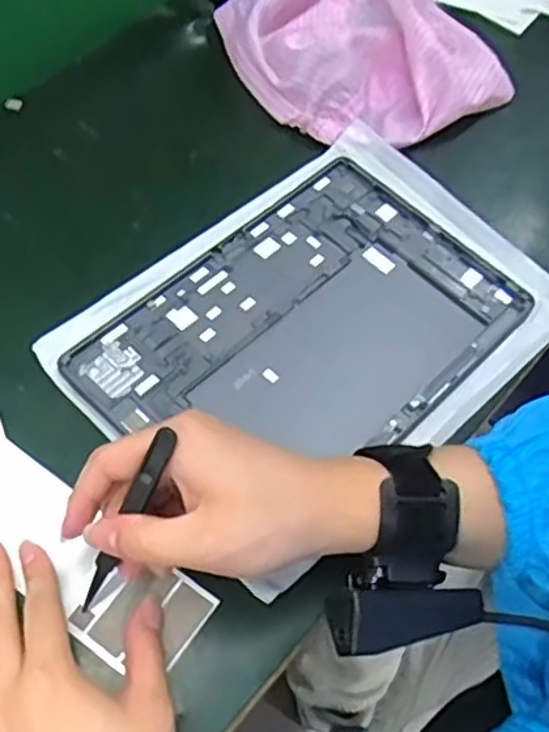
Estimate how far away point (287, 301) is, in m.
0.462
